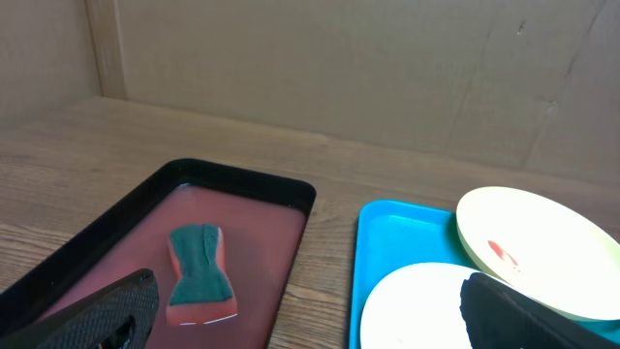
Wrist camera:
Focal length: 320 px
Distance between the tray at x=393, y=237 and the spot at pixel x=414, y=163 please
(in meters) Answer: 0.223m
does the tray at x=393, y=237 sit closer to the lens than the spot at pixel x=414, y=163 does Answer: Yes
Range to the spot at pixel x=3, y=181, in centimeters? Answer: 38.0cm
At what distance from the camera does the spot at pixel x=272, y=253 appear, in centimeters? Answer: 32.6cm
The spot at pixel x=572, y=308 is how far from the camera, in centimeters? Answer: 29.4cm
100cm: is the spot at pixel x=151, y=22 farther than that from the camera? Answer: No
